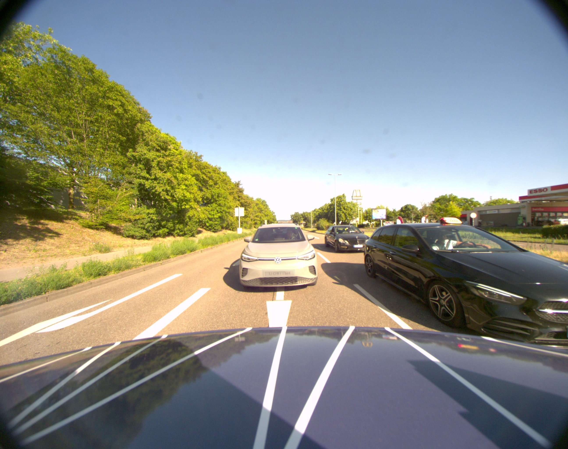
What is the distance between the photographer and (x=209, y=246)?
1459cm

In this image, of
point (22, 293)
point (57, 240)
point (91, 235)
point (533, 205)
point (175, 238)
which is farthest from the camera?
point (533, 205)

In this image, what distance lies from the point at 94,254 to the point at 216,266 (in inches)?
276

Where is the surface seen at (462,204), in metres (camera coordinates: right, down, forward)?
(55.97, -7.17, 62.82)

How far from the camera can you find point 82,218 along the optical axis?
13390mm

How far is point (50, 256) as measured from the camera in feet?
28.9

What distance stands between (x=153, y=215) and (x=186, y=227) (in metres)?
4.95

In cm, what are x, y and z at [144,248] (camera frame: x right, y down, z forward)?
(-962, 145, 1364)

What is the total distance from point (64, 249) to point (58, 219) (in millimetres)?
4775

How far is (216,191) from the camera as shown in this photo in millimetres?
27346

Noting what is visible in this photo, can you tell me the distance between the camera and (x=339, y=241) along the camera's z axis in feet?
34.5

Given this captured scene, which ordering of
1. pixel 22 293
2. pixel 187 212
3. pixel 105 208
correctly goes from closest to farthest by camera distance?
1. pixel 22 293
2. pixel 105 208
3. pixel 187 212

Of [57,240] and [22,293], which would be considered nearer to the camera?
[22,293]

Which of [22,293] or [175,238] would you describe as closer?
[22,293]

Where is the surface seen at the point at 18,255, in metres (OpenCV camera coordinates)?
(-10.88, 1.15, 8.13)

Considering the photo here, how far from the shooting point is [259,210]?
74.1m

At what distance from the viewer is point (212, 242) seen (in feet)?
49.1

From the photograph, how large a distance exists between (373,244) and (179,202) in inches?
669

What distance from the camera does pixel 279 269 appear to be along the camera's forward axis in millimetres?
4271

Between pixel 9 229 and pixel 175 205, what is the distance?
895cm

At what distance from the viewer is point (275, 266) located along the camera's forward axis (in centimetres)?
429

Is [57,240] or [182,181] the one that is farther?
[182,181]

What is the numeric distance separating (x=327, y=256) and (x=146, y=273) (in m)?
7.98
